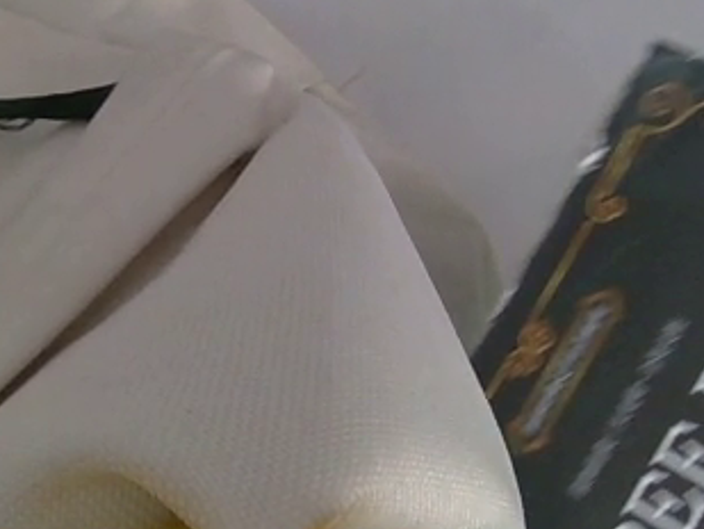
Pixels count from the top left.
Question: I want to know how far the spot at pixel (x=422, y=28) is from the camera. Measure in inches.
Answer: ~15.9 in

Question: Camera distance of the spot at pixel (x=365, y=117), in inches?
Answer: ~15.1 in

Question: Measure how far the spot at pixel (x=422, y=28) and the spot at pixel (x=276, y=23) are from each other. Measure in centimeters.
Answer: ~7.1 cm

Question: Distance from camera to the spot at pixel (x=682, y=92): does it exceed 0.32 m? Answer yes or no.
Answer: No

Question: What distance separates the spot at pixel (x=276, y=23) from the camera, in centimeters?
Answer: ~37.3 cm

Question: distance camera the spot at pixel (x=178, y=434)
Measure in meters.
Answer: ~0.084 m

